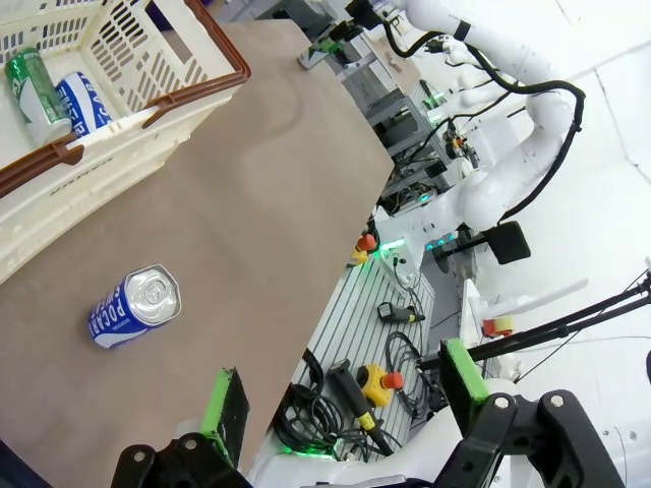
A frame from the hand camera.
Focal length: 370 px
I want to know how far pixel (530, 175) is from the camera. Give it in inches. 33.4 in
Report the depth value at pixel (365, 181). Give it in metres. 0.996 m
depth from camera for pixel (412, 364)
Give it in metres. 1.083 m
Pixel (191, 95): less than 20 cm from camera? no
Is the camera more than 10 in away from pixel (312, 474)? yes
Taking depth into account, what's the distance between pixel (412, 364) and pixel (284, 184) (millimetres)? 693 mm
